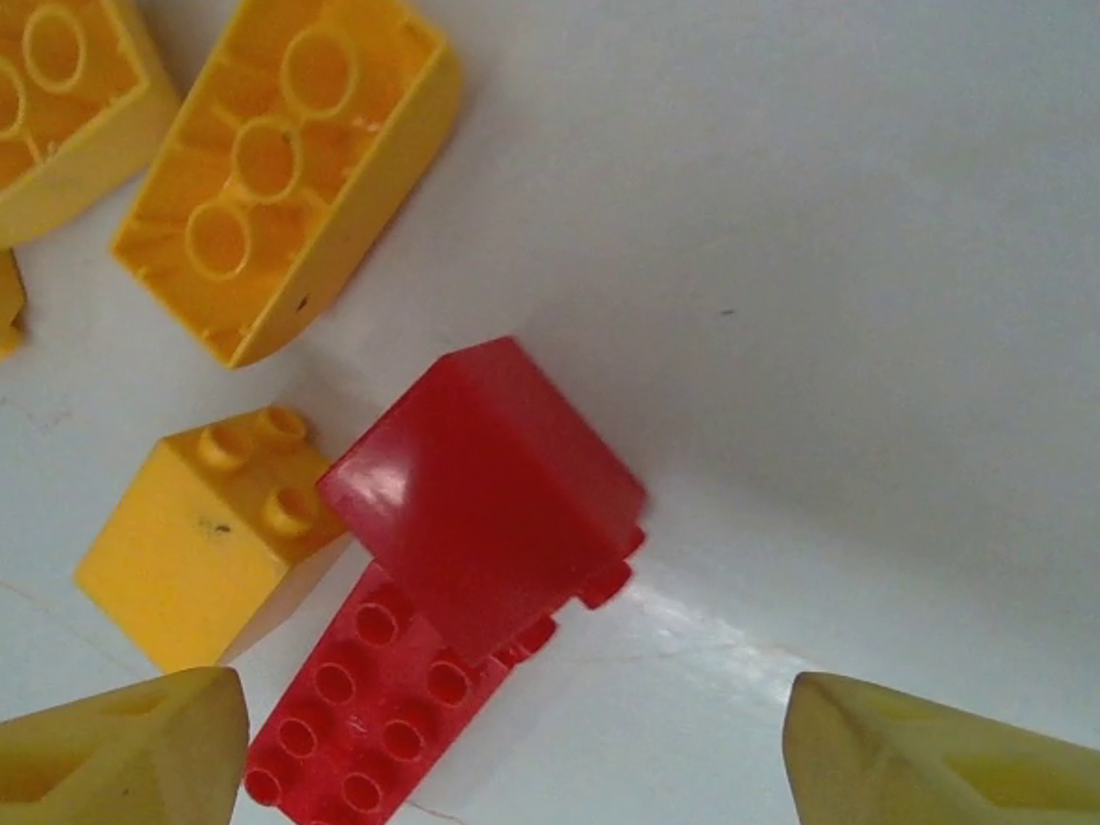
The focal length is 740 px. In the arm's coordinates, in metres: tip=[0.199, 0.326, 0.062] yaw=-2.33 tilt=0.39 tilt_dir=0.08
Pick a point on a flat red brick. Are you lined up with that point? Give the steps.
Flat red brick: at (363, 734)
Where the gripper would land: (554, 636)
Error right in the image ≈ -0.039 m
Error up in the image ≈ -0.030 m
Image right, in the arm's axes = (cos(yaw), sin(yaw)) = (cos(-2.33), sin(-2.33)) = (-0.688, -0.725)
Image up, in the arm's axes = (-sin(yaw), cos(yaw)) = (0.725, -0.688)
Move = error right · image right + error up · image up = -0.039 · (-0.688, -0.725) + (-0.030) · (0.725, -0.688) = (0.005, 0.049) m
New position = tip + move = (0.199, 0.326) + (0.005, 0.049) = (0.204, 0.375) m
Length of the move = √(0.005² + 0.049²) = 0.049 m
Lined up (within 0.02 m)? 0.049 ≥ 0.02, so no
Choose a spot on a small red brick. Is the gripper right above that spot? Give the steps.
Small red brick: at (482, 489)
Where the gripper would land: (554, 636)
Error right in the image ≈ -0.010 m
Error up in the image ≈ 0.024 m
Image right, in the arm's axes = (cos(yaw), sin(yaw)) = (cos(-2.33), sin(-2.33)) = (-0.688, -0.725)
Image up, in the arm's axes = (-sin(yaw), cos(yaw)) = (0.725, -0.688)
Move = error right · image right + error up · image up = -0.010 · (-0.688, -0.725) + 0.024 · (0.725, -0.688) = (0.024, -0.009) m
New position = tip + move = (0.199, 0.326) + (0.024, -0.009) = (0.223, 0.317) m
Length of the move = √(0.024² + (-0.009)²) = 0.026 m
Lined up (within 0.02 m)? 0.026 ≥ 0.02, so no
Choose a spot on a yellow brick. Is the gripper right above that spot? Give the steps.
Yellow brick: at (202, 538)
Where the gripper would land: (554, 636)
Error right in the image ≈ -0.061 m
Error up in the image ≈ 0.010 m
Image right, in the arm's axes = (cos(yaw), sin(yaw)) = (cos(-2.33), sin(-2.33)) = (-0.688, -0.725)
Image up, in the arm's axes = (-sin(yaw), cos(yaw)) = (0.725, -0.688)
Move = error right · image right + error up · image up = -0.061 · (-0.688, -0.725) + 0.010 · (0.725, -0.688) = (0.049, 0.037) m
New position = tip + move = (0.199, 0.326) + (0.049, 0.037) = (0.248, 0.363) m
Length of the move = √(0.049² + 0.037²) = 0.061 m
Lined up (within 0.02 m)? 0.061 ≥ 0.02, so no
